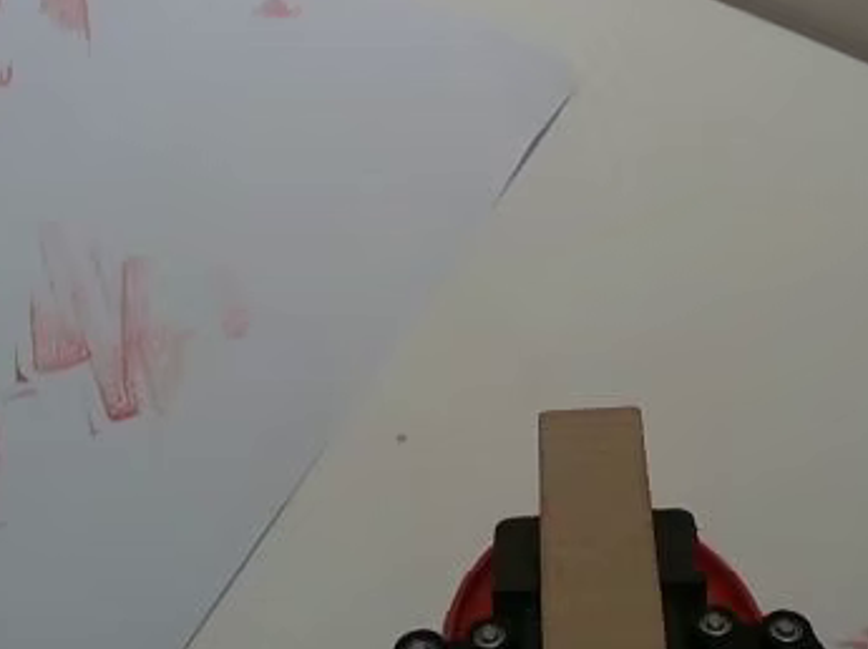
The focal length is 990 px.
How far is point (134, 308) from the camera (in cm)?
22.8
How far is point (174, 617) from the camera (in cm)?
19.0
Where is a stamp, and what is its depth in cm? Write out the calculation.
Location: (597, 554)
Edges: (543, 574), (658, 566)
Size in the image = sqrt((658 - 543)**2 + (574 - 566)**2) = 115 px
Physical size ~ 1.7 cm
Distance = focal length * physical size / size in the image = 990 * 1.7 / 115 = 14.6 cm
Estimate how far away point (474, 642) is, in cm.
14.3
